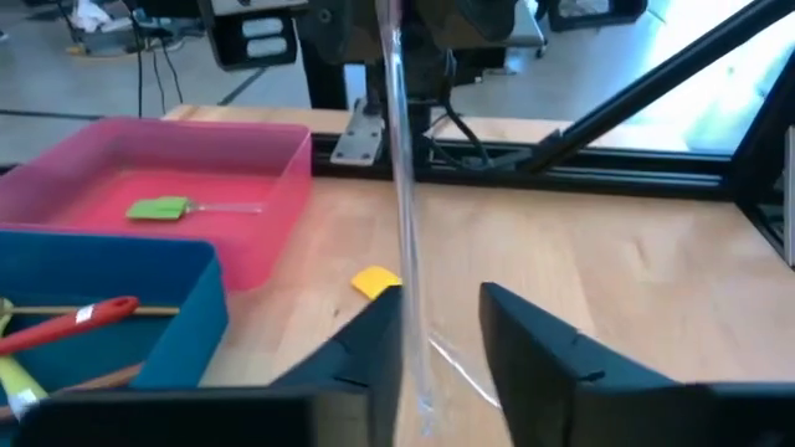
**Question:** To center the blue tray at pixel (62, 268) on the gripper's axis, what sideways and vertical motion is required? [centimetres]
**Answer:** 27.5 centimetres to the left; 8.1 centimetres down.

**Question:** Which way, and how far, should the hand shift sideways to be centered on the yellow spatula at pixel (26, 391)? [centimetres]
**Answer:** 24.0 centimetres to the left.

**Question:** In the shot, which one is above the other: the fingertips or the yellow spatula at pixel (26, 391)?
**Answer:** The fingertips.

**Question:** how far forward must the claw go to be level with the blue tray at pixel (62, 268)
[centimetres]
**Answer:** 18.4 centimetres.

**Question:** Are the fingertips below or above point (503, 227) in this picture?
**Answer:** Below.

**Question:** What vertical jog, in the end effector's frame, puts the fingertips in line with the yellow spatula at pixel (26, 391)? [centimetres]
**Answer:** 12.3 centimetres down.

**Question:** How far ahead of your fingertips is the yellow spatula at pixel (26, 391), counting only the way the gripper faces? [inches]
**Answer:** 3.9 inches.

